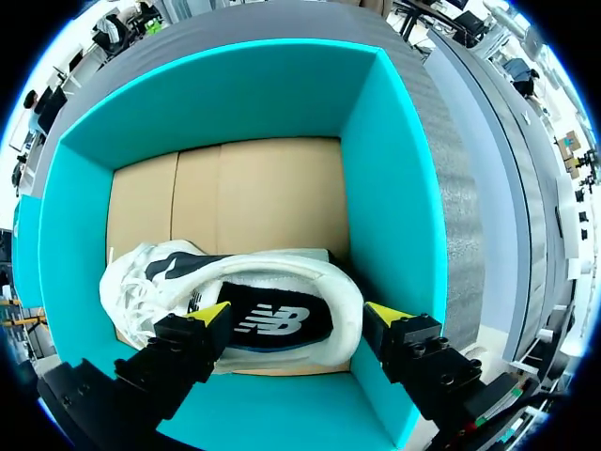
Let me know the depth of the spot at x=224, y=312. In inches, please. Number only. 3.7
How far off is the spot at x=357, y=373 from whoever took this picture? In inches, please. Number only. 6.6
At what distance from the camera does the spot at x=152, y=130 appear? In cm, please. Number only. 15.5
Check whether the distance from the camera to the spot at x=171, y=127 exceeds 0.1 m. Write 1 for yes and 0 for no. 1
